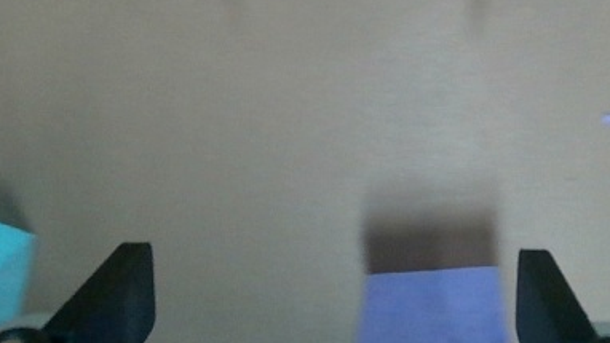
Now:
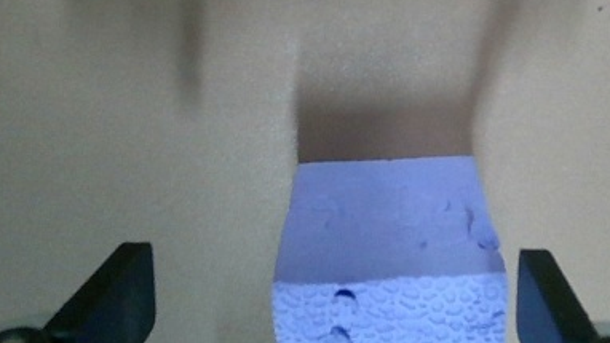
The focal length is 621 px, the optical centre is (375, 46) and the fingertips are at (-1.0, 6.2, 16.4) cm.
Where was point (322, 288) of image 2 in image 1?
out of view
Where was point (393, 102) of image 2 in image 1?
[433, 224]
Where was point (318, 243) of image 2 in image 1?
[381, 339]
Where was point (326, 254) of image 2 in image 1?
out of view
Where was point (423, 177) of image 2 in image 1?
[457, 285]
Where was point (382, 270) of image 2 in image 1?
out of view
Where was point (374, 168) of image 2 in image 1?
[420, 277]
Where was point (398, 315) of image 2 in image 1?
out of view
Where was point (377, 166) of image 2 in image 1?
[423, 276]
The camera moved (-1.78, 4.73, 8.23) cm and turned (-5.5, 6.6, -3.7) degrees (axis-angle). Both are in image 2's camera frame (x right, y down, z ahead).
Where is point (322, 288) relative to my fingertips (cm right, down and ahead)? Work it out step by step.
In image 1: out of view, so can't triangulate
Depth ≈ 14.4 cm
Right of the camera = (x − centre x) × depth ÷ focal length = (322 − 375) × 14.4 ÷ 621 = -1.2 cm
Down from the camera = (y − centre y) × depth ÷ focal length = (288 − 46) × 14.4 ÷ 621 = 5.6 cm
Offset = (right, down, depth) − fingertips = (-1.2, 5.6, 14.4) − (-1.0, 6.2, 16.4) = (-0.2, -0.6, -2.0) cm
Would closing now pinch that exact spot? yes
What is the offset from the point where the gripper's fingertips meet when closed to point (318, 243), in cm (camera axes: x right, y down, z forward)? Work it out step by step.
In image 1: (381, 339)
Lens distortion: too large to triangulate
Depth ≈ 15.8 cm
Right of the camera = (x − centre x) × depth ÷ focal length = (318 − 375) × 15.8 ÷ 621 = -1.5 cm
Down from the camera = (y − centre y) × depth ÷ focal length = (243 − 46) × 15.8 ÷ 621 = 5.0 cm
Offset = (right, down, depth) − fingertips = (-1.5, 5.0, 15.8) − (-1.0, 6.2, 16.4) = (-0.5, -1.2, -0.6) cm
Would closing now pinch that exact spot? maybe
